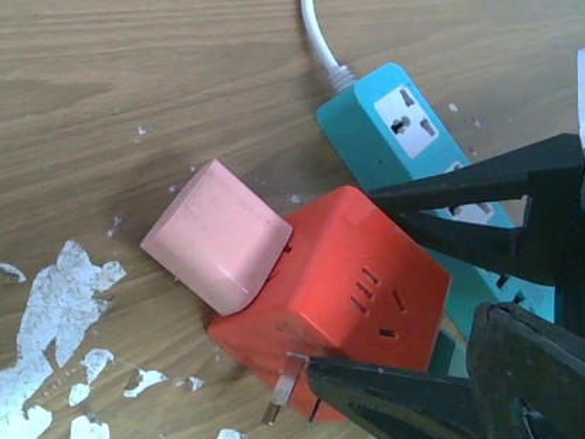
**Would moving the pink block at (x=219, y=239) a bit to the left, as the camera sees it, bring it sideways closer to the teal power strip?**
no

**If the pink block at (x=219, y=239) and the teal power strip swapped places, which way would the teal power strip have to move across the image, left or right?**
left

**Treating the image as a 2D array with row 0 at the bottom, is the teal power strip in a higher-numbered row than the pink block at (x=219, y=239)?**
yes

